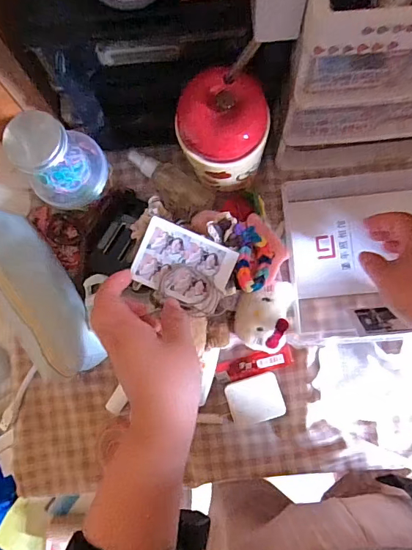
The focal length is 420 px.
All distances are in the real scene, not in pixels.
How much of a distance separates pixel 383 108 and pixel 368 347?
23.6 cm

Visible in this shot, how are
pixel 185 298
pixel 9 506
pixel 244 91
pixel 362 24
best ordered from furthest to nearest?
pixel 9 506 > pixel 185 298 > pixel 244 91 > pixel 362 24

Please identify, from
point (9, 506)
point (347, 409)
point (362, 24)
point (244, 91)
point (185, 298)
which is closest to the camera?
point (362, 24)

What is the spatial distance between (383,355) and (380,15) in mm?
310

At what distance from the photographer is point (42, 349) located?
43.0 centimetres

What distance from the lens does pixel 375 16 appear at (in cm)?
26.5

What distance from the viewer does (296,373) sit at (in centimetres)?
45.2

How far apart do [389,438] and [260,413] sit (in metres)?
0.139

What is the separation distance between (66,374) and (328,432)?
0.274m

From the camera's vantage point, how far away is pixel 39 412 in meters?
0.483

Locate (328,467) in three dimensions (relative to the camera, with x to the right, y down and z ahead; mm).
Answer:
(125, 196, 429)

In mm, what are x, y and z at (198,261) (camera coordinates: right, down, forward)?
(-7, -13, 396)

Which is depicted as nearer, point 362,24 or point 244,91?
point 362,24

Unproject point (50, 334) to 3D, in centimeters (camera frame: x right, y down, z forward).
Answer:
(-15.9, 6.0, 43.0)

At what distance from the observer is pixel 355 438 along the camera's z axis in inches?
17.48

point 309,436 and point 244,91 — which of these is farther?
point 309,436

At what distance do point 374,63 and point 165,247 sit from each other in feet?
0.743

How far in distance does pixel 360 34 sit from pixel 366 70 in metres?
0.053

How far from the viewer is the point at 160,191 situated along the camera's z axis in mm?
485

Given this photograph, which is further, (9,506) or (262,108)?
(9,506)

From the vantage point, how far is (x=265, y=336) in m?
0.429

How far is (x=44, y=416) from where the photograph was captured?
1.585ft

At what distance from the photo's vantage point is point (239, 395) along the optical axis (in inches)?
17.40
